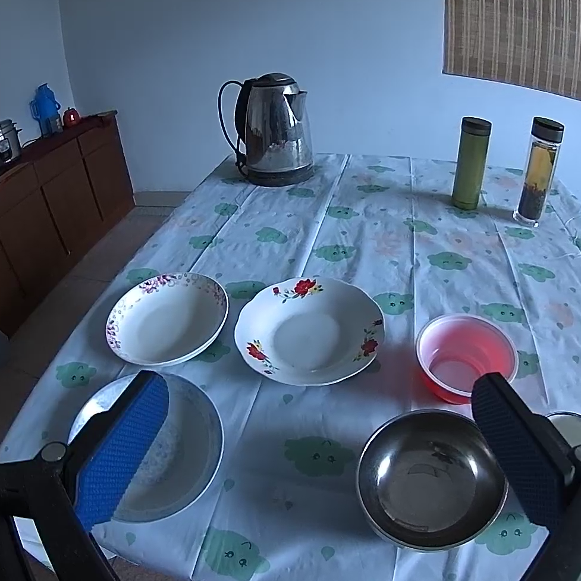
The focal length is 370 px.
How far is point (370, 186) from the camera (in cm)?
79.7
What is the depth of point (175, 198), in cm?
248.3
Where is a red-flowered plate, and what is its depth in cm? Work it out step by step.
Location: (303, 330)
Edges: (234, 331), (383, 331)
Size in pixels = 383 - 234 = 149 px
Physical size ~ 17.6 cm
Distance from the camera = focal length * physical size / size in pixels = 370 * 17.6 / 149 = 43.7 cm
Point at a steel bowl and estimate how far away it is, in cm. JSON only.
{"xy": [432, 483], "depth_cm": 26.4}
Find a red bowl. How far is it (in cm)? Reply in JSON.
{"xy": [458, 348], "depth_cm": 40.7}
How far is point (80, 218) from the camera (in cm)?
198.5
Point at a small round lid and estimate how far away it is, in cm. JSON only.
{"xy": [545, 128], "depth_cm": 54.5}
